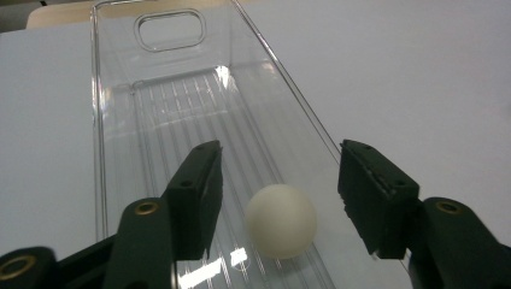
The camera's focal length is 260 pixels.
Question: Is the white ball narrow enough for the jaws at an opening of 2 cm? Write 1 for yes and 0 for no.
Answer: 0

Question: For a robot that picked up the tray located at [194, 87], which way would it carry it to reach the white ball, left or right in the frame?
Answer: Right

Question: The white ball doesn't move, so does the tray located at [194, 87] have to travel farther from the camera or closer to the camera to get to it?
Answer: Closer

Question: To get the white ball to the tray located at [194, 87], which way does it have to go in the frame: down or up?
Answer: Up

